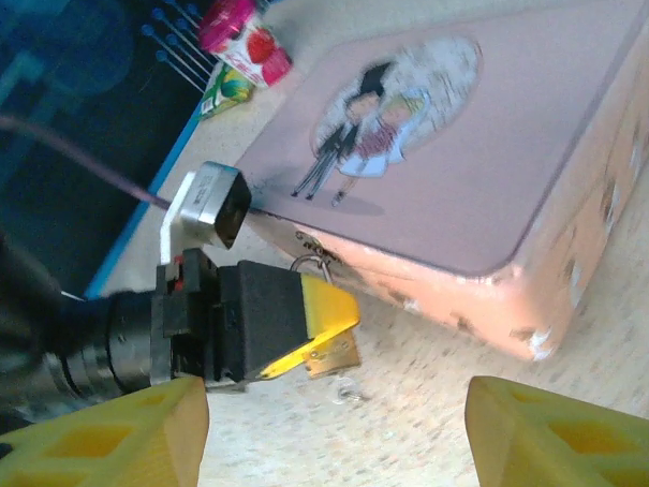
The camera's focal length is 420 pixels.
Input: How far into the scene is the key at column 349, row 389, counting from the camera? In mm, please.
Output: about 293 millimetres
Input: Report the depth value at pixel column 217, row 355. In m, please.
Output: about 0.213 metres
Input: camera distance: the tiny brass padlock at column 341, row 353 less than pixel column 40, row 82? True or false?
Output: true
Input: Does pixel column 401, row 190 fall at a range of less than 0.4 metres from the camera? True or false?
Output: true
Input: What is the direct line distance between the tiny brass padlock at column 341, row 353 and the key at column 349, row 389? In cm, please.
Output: about 7.8 centimetres
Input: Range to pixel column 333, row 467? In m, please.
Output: about 0.272 metres
